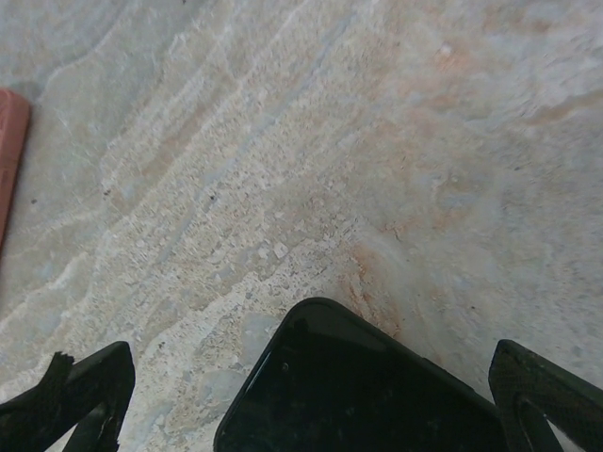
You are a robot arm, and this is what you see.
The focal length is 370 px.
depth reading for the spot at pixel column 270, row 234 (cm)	15.6
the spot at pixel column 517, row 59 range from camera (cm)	14.3
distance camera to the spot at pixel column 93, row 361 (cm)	8.0
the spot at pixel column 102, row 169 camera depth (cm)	18.8
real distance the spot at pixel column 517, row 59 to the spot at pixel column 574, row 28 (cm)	2.2
